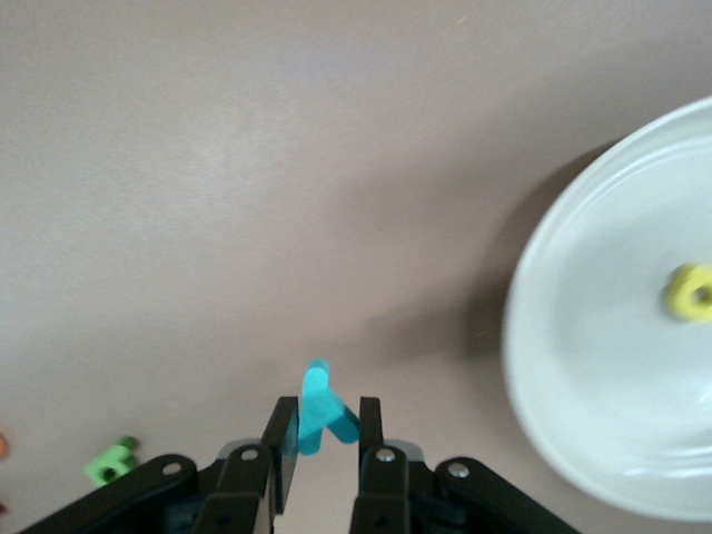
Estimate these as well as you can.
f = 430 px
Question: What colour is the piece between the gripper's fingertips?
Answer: Bright blue, slightly turquoise

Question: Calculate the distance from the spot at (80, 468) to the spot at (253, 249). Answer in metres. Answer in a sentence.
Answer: The spot at (80, 468) and the spot at (253, 249) are 0.179 meters apart.

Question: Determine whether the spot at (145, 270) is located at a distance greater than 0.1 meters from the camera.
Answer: Yes

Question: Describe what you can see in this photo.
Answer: A black two-fingered gripper reaches in from the bottom edge, with a small Y-shaped piece between its fingertips. A round, shallow dish holding a small ring-like piece is cut off by the right edge. A few other small pieces lie at the lower left on a plain, pale surface.

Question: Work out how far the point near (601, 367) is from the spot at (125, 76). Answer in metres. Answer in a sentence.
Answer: Between the point near (601, 367) and the spot at (125, 76), the distance is 0.275 meters.

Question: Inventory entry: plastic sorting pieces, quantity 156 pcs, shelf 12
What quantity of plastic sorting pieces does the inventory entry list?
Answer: 156 pcs

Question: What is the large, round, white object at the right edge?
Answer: It is a shallow dish, like a plate or bowl.

